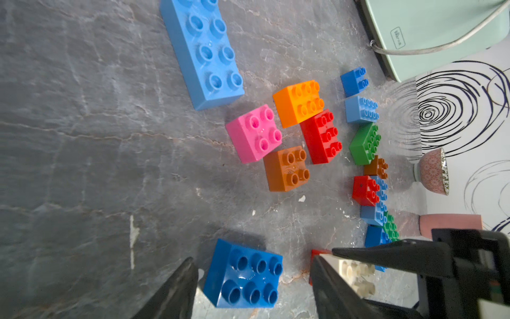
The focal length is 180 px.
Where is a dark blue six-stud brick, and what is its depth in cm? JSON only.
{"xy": [244, 273], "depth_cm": 11.0}
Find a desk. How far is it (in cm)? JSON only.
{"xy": [82, 137], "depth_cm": 8.5}
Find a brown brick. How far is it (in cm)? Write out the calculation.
Pixel: (285, 168)
Opposite edges: (283, 149), (291, 189)
Size in pixels = sqrt((291 - 283)^2 + (189 - 149)^2) = 41 px
Real size: about 3.2 cm
Distance from the camera = focal length * real size / size in pixels = 180 * 3.2 / 41 = 14.0 cm
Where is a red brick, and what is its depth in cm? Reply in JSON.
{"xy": [321, 136], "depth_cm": 18.4}
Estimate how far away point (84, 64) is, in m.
0.088
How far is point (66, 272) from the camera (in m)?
0.078
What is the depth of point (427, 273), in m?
0.123
